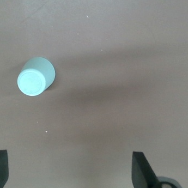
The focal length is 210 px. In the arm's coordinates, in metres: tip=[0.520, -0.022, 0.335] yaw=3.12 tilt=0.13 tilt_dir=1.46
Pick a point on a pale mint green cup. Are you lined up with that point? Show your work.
Pale mint green cup: pixel (37, 77)
Going straight down, the gripper lands at: (81, 70)
Error right in the picture ≈ -0.083 m
Error up in the picture ≈ 0.003 m
Picture right, in the arm's axes = (cos(yaw), sin(yaw)) = (cos(3.12), sin(3.12)) = (-1.000, 0.022)
Picture up, in the arm's axes = (-sin(yaw), cos(yaw)) = (-0.022, -1.000)
Move = error right × picture right + error up × picture up = -0.083 × (-1.000, 0.022) + 0.003 × (-0.022, -1.000) = (0.083, -0.005) m
New position = tip + move = (0.520, -0.022) + (0.083, -0.005) = (0.603, -0.027) m
Distance to move = √(0.083² + (-0.005)²) = 0.083 m
Lined up (within 0.02 m)? 0.083 ≥ 0.02, so no
